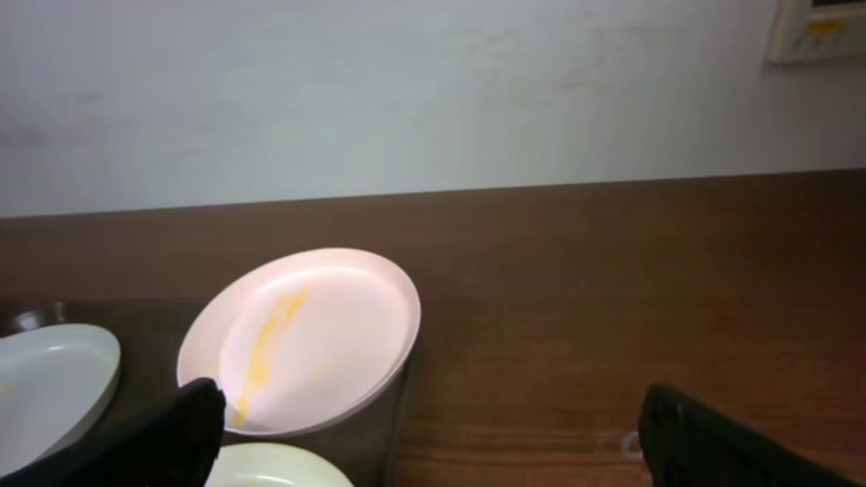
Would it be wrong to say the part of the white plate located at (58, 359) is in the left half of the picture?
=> No
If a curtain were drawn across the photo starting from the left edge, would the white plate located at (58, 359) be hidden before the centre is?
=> Yes
